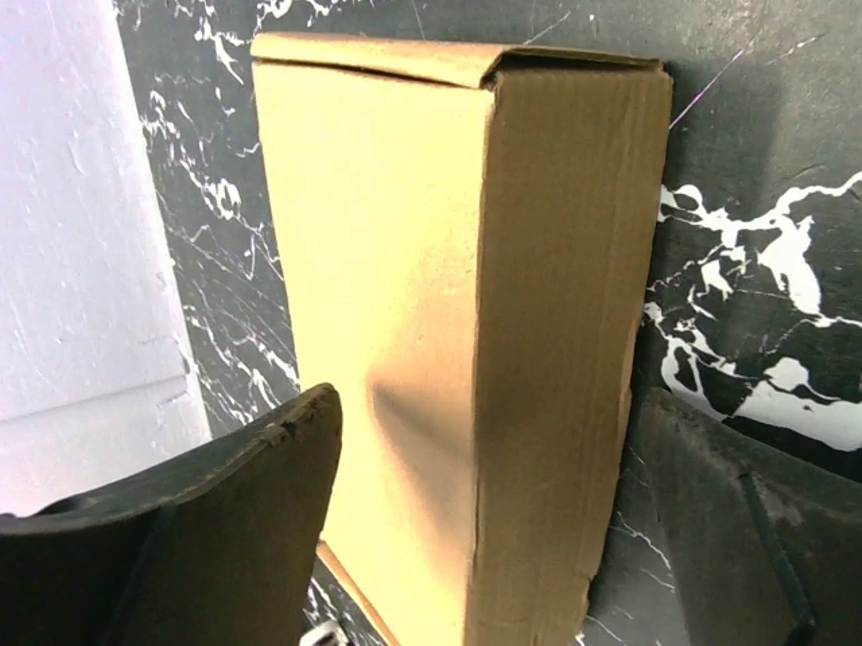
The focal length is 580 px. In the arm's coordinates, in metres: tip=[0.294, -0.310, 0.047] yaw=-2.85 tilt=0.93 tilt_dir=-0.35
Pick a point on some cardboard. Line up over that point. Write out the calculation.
Cardboard: at (465, 158)
Where the gripper would land: (490, 397)
Gap right in the picture ≈ 0.018 m (measured parallel to the ground, though from here the point appears left of the landing spot)
Gap up in the picture ≈ 0.063 m
Picture right, in the arm's axes = (cos(yaw), sin(yaw)) = (cos(-2.85), sin(-2.85)) = (-0.958, -0.287)
Picture up, in the arm's axes = (-sin(yaw), cos(yaw)) = (0.287, -0.958)
Move = gap right × picture right + gap up × picture up = 0.018 × (-0.958, -0.287) + 0.063 × (0.287, -0.958) = (0.001, -0.066) m
New position = tip + move = (0.294, -0.310) + (0.001, -0.066) = (0.295, -0.376) m
Length of the move = √(0.001² + (-0.066)²) = 0.066 m
Lined up to begin with (within 0.02 m)? 0.066 ≥ 0.02, so no
